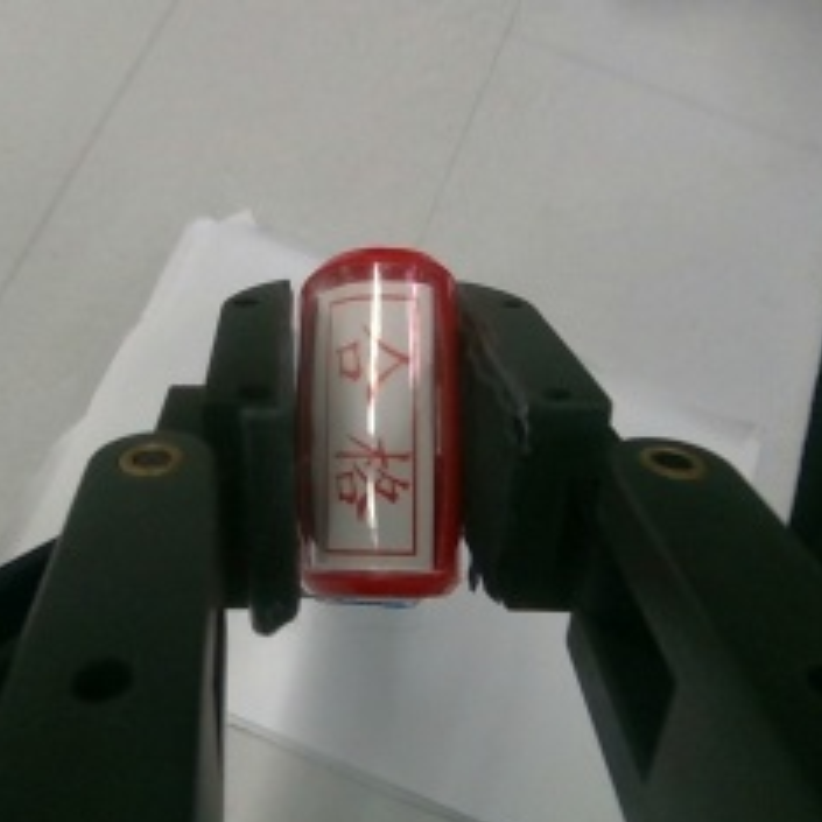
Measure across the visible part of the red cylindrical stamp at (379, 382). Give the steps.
Actual span ≈ 4.8 cm
Edge pixels: (379, 250), (379, 596)
Span in the image = 596 − 250 = 346 px
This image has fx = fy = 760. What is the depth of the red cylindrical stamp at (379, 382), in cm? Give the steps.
Depth = focal length × actual span ÷ span in the image = 760 × 4.8 ÷ 346 = 10.5 cm
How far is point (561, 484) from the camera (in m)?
0.08
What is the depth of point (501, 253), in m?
0.20
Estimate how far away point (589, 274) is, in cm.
19.6
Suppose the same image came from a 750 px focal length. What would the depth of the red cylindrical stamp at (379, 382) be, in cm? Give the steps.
Depth = focal length × actual span ÷ span in the image = 750 × 4.8 ÷ 346 = 10.4 cm
